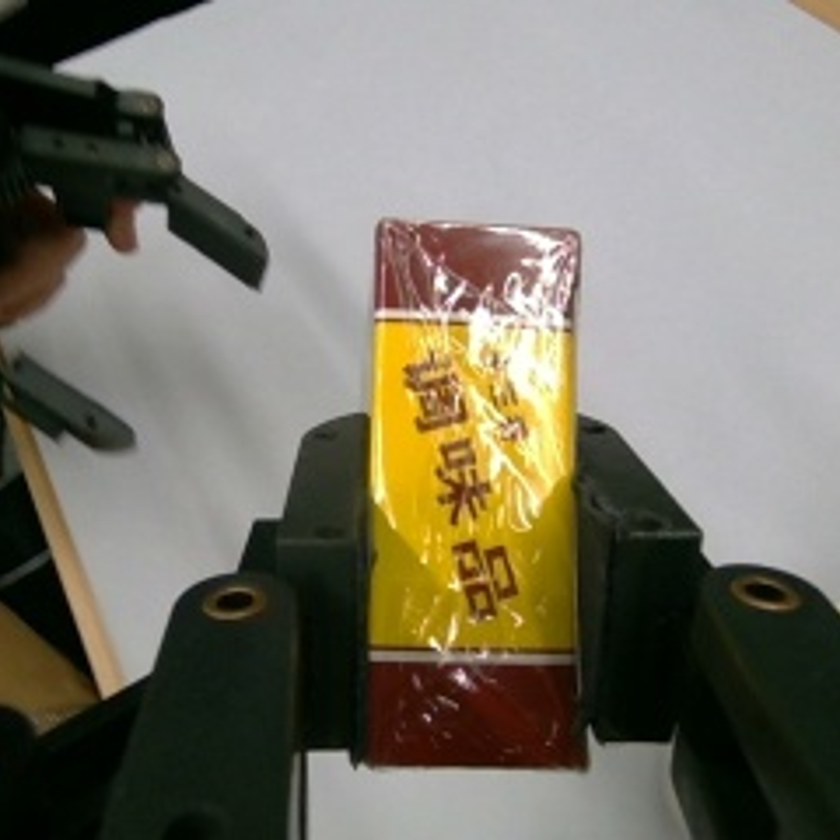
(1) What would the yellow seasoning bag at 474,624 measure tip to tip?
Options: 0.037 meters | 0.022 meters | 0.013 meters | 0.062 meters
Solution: 0.062 meters
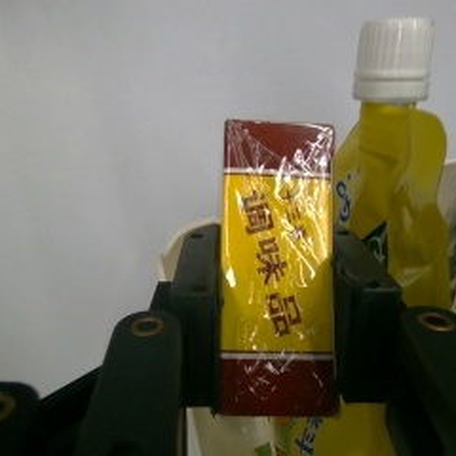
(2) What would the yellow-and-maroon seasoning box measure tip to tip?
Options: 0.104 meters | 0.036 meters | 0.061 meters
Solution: 0.061 meters
